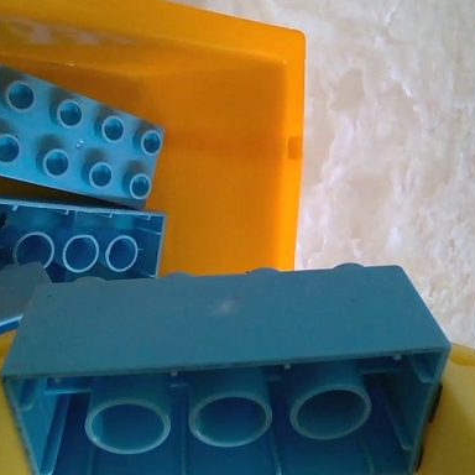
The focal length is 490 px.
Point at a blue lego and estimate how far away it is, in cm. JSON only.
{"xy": [307, 387], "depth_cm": 7.2}
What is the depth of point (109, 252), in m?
0.171
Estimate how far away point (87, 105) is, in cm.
15.9
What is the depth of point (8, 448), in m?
0.072
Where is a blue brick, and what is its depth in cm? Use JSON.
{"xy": [77, 240], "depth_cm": 16.3}
